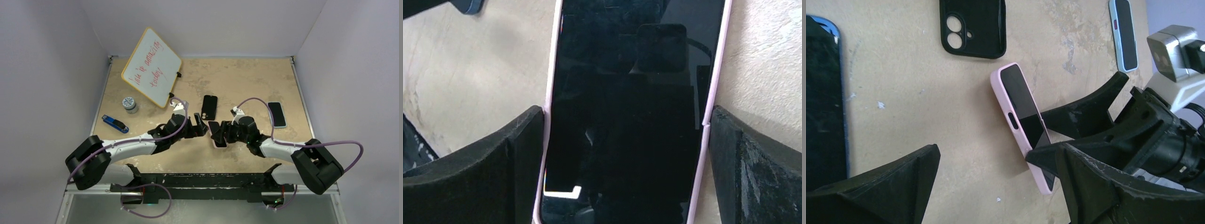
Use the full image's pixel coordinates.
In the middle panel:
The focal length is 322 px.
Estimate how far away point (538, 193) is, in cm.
14.7
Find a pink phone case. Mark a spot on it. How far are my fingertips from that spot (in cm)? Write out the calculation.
Where the fingertips would meet: at (627, 112), depth: about 15.0 cm
Pink phone case: at (556, 45), depth: about 14.2 cm
Ahead = object depth - fingertip depth = 14.2 - 15.0 = -0.8 cm
Right of the fingertips: about -3.1 cm
Down from the fingertips: about -3.0 cm
Straight-line distance = sqrt(ahead^2 + right^2 + down^2) = sqrt((-0.8)^2 + (-3.1)^2 + (-3.0)^2) = 4.4 cm
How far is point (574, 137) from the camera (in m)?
0.14
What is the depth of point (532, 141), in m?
0.12
